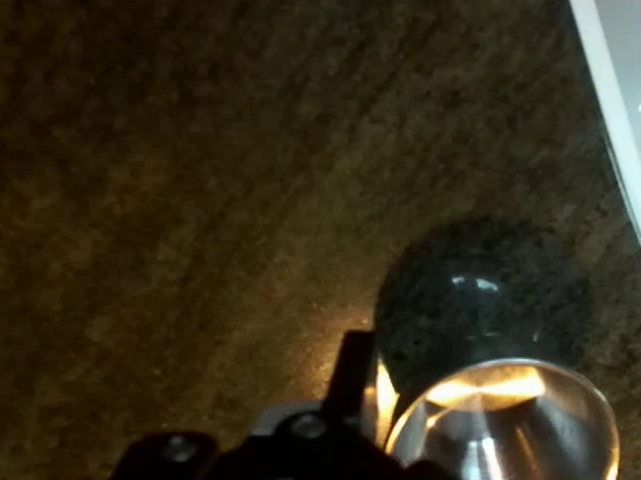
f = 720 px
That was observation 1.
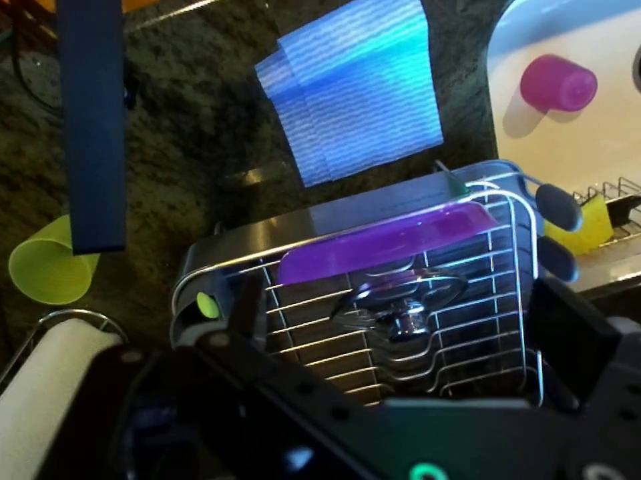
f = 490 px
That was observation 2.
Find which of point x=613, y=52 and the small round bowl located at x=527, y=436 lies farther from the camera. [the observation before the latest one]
point x=613, y=52
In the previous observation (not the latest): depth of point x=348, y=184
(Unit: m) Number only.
0.290
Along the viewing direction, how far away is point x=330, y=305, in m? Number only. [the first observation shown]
0.308
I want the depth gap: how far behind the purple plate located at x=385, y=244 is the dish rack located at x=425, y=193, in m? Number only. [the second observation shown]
0.134
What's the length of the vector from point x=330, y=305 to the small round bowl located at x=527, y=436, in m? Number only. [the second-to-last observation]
0.099
